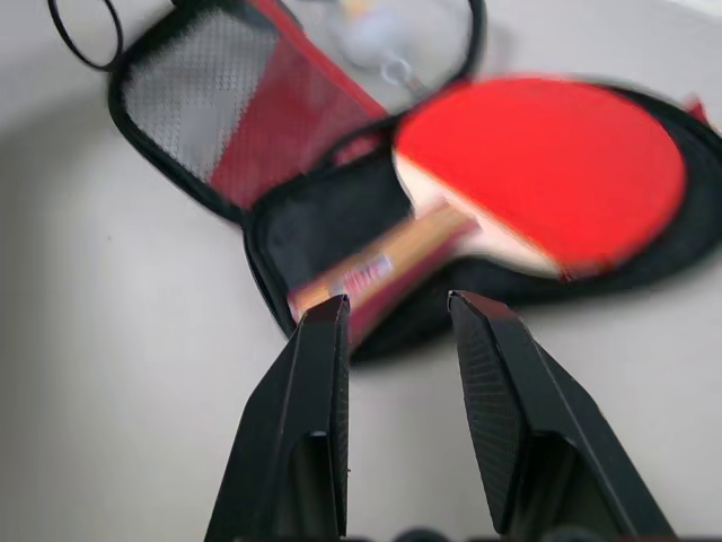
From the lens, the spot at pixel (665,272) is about 0.21 m away.
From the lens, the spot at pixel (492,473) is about 0.07 m away.
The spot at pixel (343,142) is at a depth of 0.26 m.
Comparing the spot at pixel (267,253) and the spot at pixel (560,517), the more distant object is the spot at pixel (267,253).
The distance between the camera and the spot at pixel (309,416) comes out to 0.06 m.
